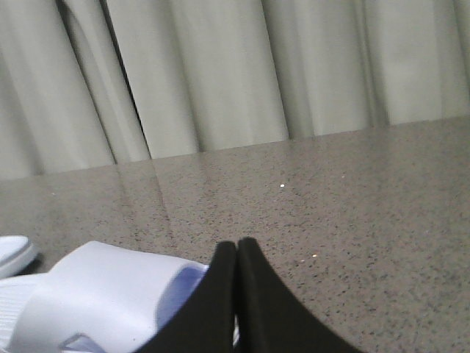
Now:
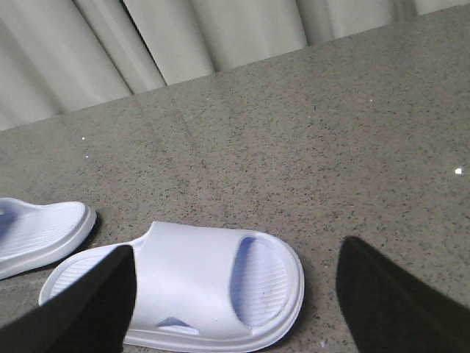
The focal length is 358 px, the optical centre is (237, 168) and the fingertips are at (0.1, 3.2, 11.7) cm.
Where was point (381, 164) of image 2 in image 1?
[348, 223]
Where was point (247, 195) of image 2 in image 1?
[206, 244]
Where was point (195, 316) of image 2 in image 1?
[109, 333]
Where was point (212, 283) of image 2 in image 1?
[138, 301]
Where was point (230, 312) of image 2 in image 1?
[152, 330]
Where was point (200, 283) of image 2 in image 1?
[124, 298]
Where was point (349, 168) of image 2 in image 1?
[315, 225]
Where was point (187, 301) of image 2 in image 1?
[103, 315]
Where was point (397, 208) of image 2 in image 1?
[362, 260]
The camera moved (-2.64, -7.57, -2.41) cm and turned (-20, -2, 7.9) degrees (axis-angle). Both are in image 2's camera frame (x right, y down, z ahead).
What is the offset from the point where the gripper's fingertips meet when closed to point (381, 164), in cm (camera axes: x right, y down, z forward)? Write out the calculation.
In image 1: (348, 223)
Lens distortion: small
Corrected for the turn = (348, 223) rotated by (20, 2, -7.9) degrees = (362, 80)
Parallax in y = 80 - 164 = -84 px
Pixels from centre = 80 - 168 = -88 px
Depth = (focal length × move down - pixels from centre × move ahead) / parallax = (358 × (-7.57) - (-88) × (-2.41)) / (-84) = (-2710.06 - 212.08) / (-84) = -2922.14 / (-84) = 34.8 cm
Right of the camera ≈ 13.8 cm
Down from the camera ≈ -0.4 cm
Offset = (right, down, depth) - fingertips = (13.8, -0.4, 34.8) - (0.1, 3.2, 11.7) = (13.7, -3.6, 23.1) cm
Would the fingertips close on that exact spot? no
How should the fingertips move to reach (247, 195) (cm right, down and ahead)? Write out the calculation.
In image 1: (206, 244)
Lens distortion: small
Corrected for the turn = (206, 244) rotated by (20, 2, -7.9) degrees = (221, 121)
Parallax in y = 121 - 195 = -74 px
Pixels from centre = 121 - 168 = -47 px
Depth = (focal length × move down - pixels from centre × move ahead) / parallax = (358 × (-7.57) - (-47) × (-2.41)) / (-74) = (-2710.06 - 113.27) / (-74) = -2823.33 / (-74) = 38.2 cm
Right of the camera = (x - centre x) × depth / focal length = (247 - 237) × 38.2 / 358 = 1.1 cm
Down from the camera = (y - centre y) × depth / focal length = (195 - 168) × 38.2 / 358 = 2.9 cm
Offset = (right, down, depth) - fingertips = (1.1, 2.9, 38.2) - (0.1, 3.2, 11.7) = (1.0, -0.3, 26.5) cm
Would the fingertips close on that exact spot? no
